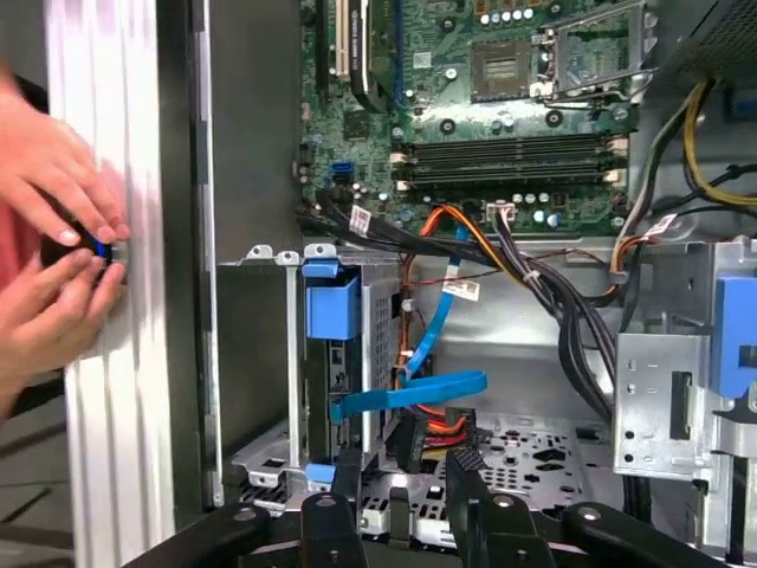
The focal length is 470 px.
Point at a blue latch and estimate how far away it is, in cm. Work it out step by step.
Position in the image: (735, 337)
Endpoints: (733, 277), (733, 398)
Size in pixels = 398 - 277 = 121 px
Actual size ≈ 4.6 cm
Depth = focal length × actual size / size in pixels = 470 × 4.6 / 121 = 17.9 cm
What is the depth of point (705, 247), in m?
0.190
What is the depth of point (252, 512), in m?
0.107
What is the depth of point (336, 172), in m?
0.373
